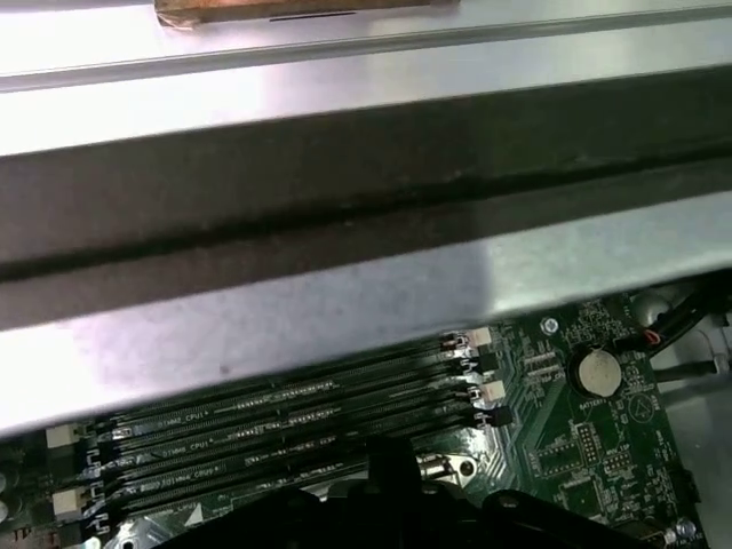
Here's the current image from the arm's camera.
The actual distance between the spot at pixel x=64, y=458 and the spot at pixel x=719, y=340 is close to 11.4 inches.
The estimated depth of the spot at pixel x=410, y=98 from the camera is 9.2 inches.
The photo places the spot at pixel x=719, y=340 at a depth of 8.9 inches.
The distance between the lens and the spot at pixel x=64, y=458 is 5.7 inches.
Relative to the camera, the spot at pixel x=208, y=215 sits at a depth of 1.3 inches.
